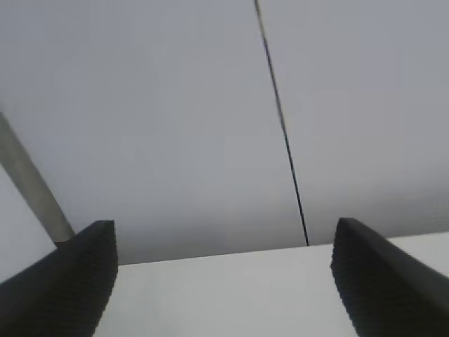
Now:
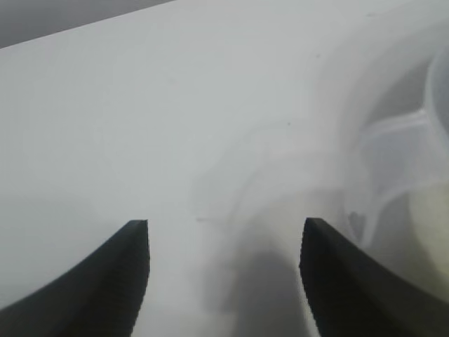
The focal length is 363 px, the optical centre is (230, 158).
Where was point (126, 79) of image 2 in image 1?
[268, 313]
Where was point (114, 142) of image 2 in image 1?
out of view
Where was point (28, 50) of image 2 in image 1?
[202, 267]
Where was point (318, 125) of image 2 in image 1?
out of view
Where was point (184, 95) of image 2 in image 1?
out of view
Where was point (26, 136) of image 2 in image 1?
out of view
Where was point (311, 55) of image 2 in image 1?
hidden
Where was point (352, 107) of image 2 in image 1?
out of view
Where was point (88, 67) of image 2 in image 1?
[243, 295]
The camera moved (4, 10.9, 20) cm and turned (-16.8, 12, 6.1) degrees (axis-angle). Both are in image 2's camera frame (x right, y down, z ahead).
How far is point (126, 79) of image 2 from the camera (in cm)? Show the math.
Match in image 1: (268, 313)
Lens distortion: small
Corrected for the turn = (268, 313) rotated by (16.8, -12, -6.1) degrees = (201, 197)
Parallax in y = 197 - 79 = 118 px
Pixels from centre = 197 - 158 = 39 px
Depth = (focal length * move down - pixels from centre * move ahead) / parallax = (363 * 10.9 - 39 * 20) / 118 = (3956.7 - 780) / 118 = 3176.7 / 118 = 26.9 cm
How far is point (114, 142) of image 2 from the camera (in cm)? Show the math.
Match in image 1: out of view, so can't triangulate
Depth by eye ≈ 23.3 cm
